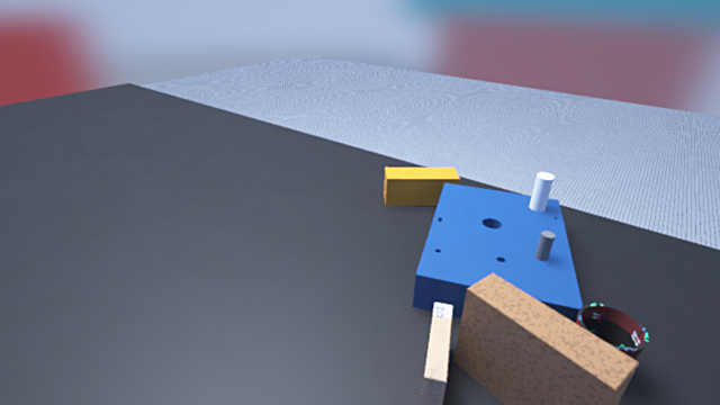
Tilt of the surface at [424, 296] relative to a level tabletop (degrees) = 90
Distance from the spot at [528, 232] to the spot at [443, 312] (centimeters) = 18.7
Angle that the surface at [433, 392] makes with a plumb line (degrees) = 0
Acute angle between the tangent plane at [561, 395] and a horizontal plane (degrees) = 90
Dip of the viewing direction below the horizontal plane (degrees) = 29
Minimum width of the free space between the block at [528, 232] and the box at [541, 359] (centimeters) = 2.9
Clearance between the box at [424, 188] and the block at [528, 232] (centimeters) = 0.7
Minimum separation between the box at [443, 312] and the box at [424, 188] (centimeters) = 26.2
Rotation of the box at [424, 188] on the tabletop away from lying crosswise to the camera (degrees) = 1
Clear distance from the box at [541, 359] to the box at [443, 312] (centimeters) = 0.8
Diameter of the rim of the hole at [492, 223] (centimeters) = 2.4
